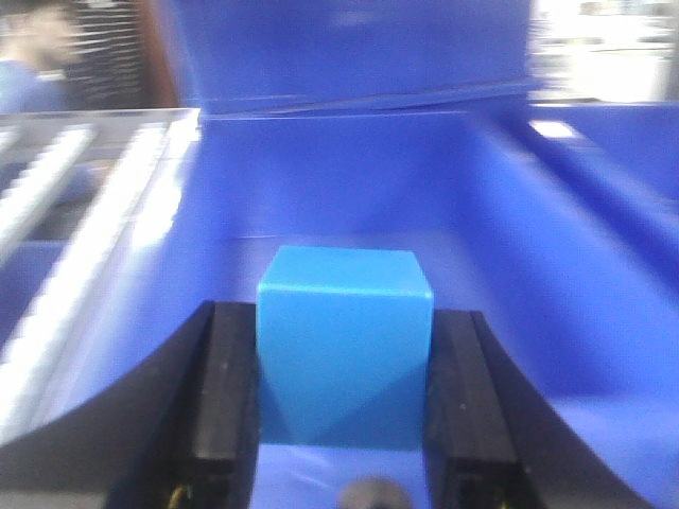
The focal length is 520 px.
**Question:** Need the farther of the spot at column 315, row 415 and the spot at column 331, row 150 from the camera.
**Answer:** spot at column 331, row 150

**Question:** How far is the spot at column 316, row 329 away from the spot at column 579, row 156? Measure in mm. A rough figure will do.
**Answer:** 512

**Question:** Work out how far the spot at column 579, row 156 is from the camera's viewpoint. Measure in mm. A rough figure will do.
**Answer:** 537

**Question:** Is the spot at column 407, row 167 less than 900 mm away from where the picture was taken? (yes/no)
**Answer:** Yes

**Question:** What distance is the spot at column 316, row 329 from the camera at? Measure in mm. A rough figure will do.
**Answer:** 106

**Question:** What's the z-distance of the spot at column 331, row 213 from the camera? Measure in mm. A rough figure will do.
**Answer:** 683

